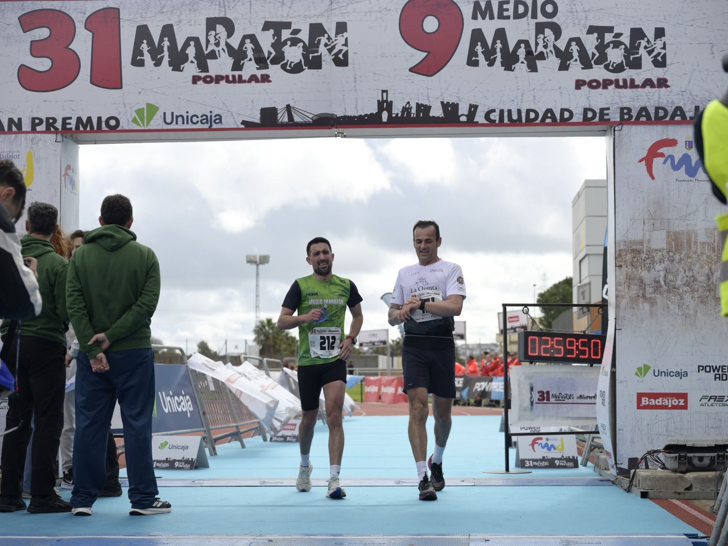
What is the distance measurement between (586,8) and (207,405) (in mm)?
7320

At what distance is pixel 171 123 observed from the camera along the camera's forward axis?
7.76 m

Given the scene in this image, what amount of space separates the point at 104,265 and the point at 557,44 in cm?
451

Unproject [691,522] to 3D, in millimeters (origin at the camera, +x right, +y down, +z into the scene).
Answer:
(2261, 1719, 5678)

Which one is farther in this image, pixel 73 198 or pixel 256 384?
pixel 256 384

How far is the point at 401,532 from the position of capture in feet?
17.2

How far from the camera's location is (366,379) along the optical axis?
3237 cm

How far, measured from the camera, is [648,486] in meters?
6.84

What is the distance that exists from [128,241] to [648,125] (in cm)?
472

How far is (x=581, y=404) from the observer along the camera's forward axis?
8.93 metres

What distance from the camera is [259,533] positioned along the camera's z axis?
5282mm

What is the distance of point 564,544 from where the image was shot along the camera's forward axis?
192 inches

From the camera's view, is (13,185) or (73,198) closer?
(13,185)

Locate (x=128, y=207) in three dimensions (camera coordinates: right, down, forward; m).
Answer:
(-1.76, -0.49, 6.18)

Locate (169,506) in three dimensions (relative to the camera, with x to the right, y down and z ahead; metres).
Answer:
(-1.44, 1.73, 6.12)

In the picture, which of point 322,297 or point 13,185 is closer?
point 13,185

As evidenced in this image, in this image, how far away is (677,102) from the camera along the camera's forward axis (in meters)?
7.55

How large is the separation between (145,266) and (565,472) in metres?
5.05

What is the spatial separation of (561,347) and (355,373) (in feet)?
108

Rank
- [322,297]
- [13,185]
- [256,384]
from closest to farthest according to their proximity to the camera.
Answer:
[13,185] → [322,297] → [256,384]

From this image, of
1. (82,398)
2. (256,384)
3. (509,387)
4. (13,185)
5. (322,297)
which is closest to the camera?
(13,185)

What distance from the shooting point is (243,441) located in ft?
42.0

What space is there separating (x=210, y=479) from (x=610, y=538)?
163 inches
